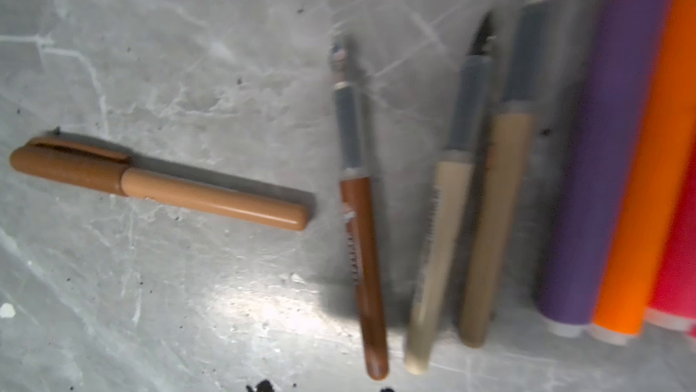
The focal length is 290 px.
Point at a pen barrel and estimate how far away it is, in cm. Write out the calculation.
Pixel: (356, 201)
Edges: (354, 178), (376, 379)
Span in the image = √((376 − 354)² + (379 − 178)²) = 202 px
Real span ≈ 7.8 cm
Distance from the camera = focal length × real span / span in the image = 290 × 7.8 / 202 = 11.2 cm
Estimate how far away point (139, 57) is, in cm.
12.0
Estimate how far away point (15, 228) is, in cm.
15.0
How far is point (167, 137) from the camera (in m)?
0.125
